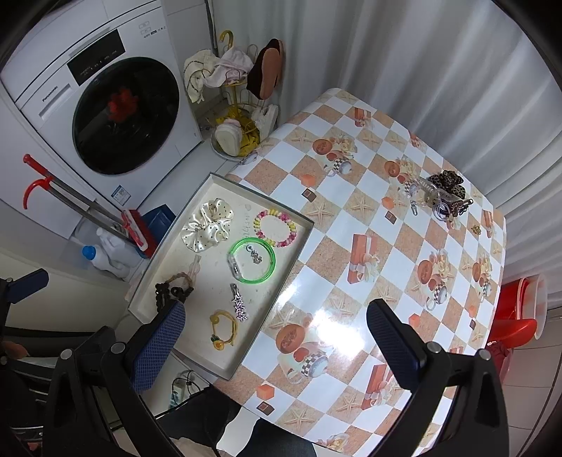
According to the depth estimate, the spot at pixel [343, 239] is 384 millimeters from the camera.
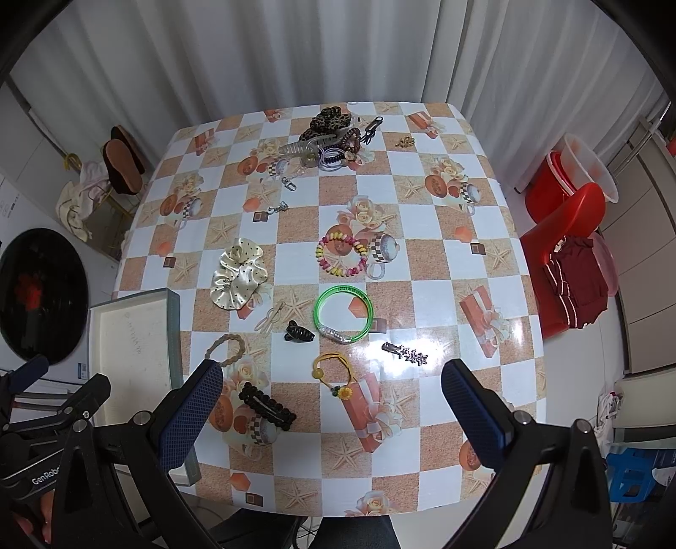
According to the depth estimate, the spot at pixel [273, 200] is 413 millimeters from the camera.
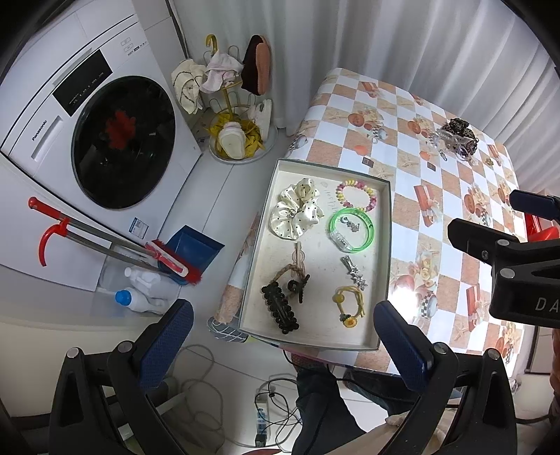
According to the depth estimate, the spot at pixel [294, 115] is 997 millimeters from the camera.
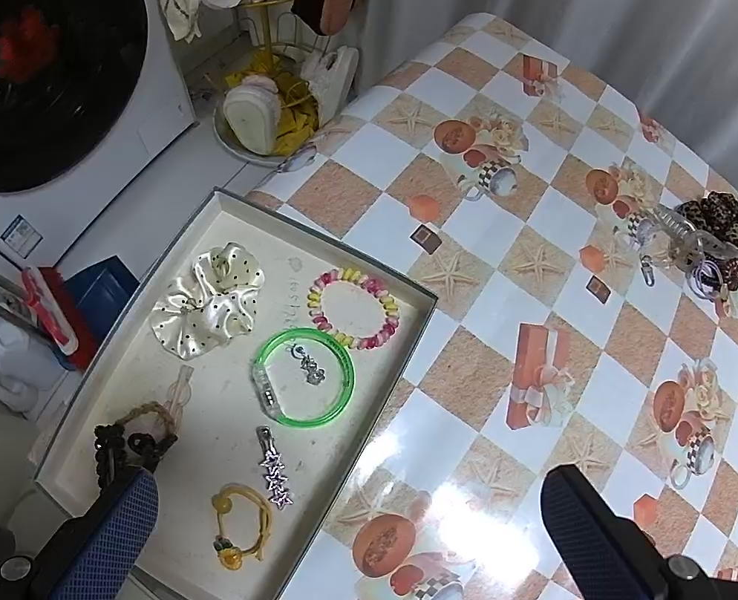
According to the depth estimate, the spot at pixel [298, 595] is 290 millimeters from the camera.
